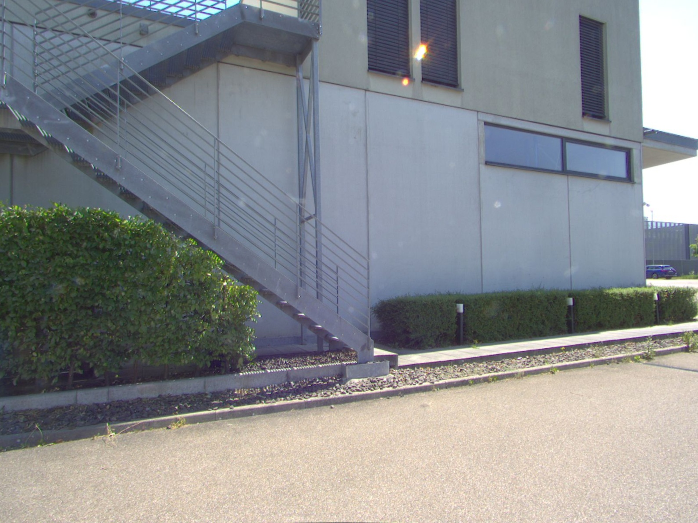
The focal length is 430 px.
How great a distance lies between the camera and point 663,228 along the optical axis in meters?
73.3

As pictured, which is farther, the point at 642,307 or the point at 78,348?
the point at 642,307

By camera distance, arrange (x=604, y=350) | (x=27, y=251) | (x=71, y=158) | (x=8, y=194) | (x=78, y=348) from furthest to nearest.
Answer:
1. (x=604, y=350)
2. (x=8, y=194)
3. (x=71, y=158)
4. (x=78, y=348)
5. (x=27, y=251)

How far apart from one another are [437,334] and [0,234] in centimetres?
623

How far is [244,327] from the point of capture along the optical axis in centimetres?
531

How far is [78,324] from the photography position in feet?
14.1

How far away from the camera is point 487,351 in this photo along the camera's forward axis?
7443 mm

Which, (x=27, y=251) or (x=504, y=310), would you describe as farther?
(x=504, y=310)

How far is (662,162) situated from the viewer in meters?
14.2

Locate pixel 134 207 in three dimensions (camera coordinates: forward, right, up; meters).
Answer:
(5.56, -2.82, 0.69)

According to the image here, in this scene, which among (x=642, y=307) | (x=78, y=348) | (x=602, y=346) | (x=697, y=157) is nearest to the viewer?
(x=78, y=348)

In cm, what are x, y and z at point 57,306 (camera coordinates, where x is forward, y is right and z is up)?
(426, -296, -44)

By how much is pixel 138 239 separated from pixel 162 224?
1.10 meters

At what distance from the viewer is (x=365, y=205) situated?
8457 millimetres

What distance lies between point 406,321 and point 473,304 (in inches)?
56.0

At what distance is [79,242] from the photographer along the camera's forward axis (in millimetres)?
4351

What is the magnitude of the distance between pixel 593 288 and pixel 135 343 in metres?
10.9

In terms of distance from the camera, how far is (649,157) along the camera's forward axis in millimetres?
13607

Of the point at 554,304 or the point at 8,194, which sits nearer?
the point at 8,194

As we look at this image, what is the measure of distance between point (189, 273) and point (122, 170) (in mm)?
1275

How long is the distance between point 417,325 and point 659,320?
690 cm

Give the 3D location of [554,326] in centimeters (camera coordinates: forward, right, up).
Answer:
(885, 420, -128)

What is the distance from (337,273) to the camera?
679 centimetres
